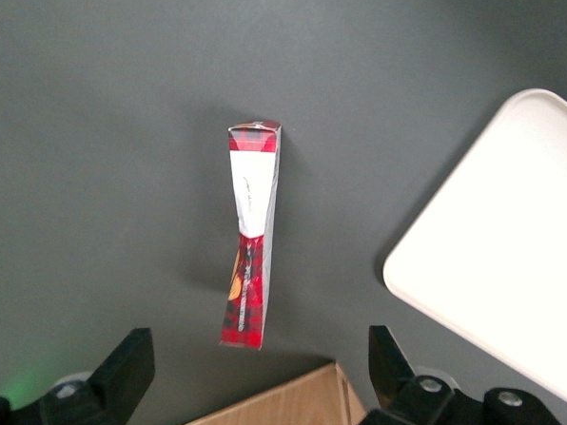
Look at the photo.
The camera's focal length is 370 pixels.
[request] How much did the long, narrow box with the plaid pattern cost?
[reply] The photo can't tell
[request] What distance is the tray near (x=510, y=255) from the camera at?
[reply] 41.9cm
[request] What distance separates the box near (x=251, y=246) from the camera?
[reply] 32.0cm
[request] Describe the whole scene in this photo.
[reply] A slim carton with red plaid and white areas lies on a plain dark grey surface. A white tray-like object with rounded corners is partly in view on the right, and the corner of a light brown wooden object shows at the bottom. Two black gripper fingers reach in from the lower edge.
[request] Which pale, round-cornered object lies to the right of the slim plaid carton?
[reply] A white tray-like object
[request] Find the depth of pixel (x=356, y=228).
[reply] 42.2cm
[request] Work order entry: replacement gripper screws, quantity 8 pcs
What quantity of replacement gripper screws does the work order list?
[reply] 8 pcs
